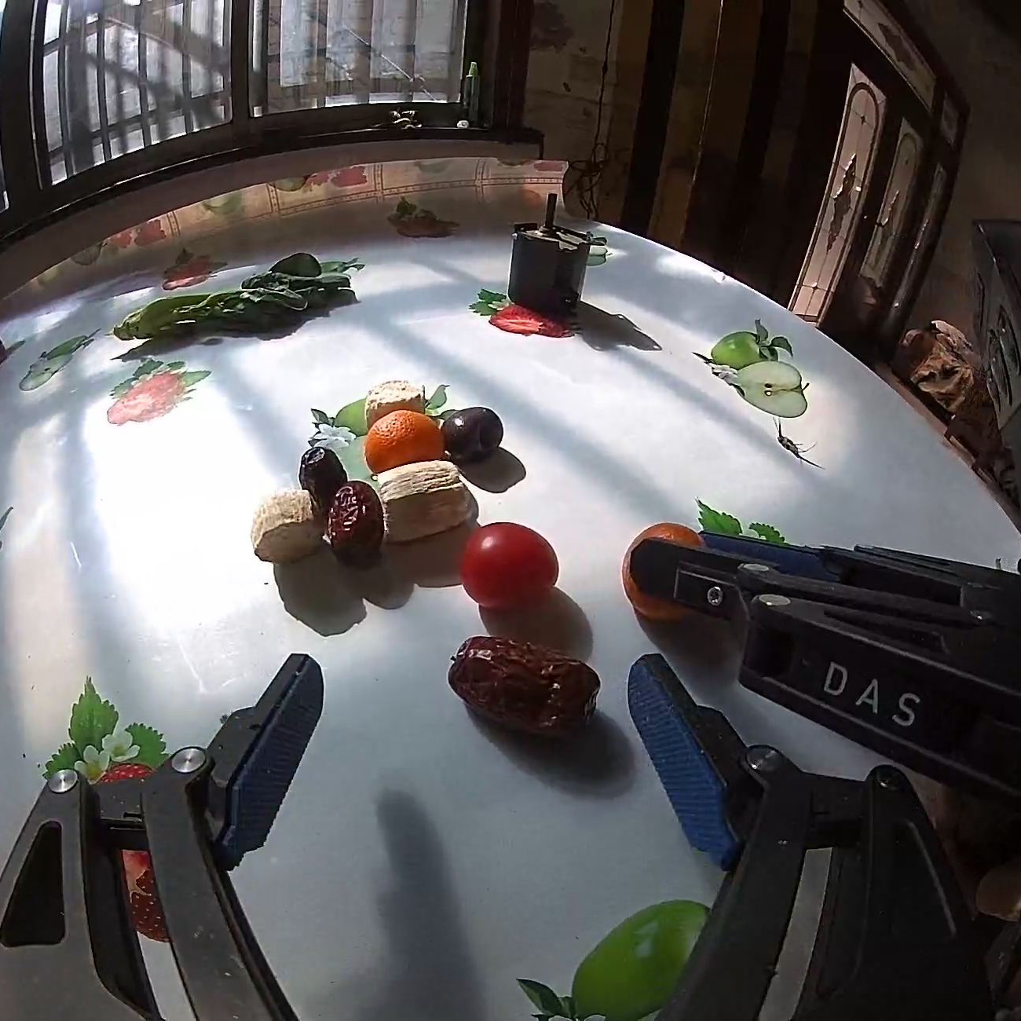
Question: Can you estimate how wide the red tomato actually is?
A: 6.6 centimeters B: 3.2 centimeters C: 28.2 centimeters D: 13.6 centimeters
Answer: B

Question: I want to know how far the wrinkly red date near column 524, row 686 is from the camera.
A: 6.7 centimeters B: 12.6 centimeters
Answer: B

Question: I'd like to know which is nearer the camera: the small orange near column 401, row 437 or the red tomato.
A: the red tomato B: the small orange
Answer: A

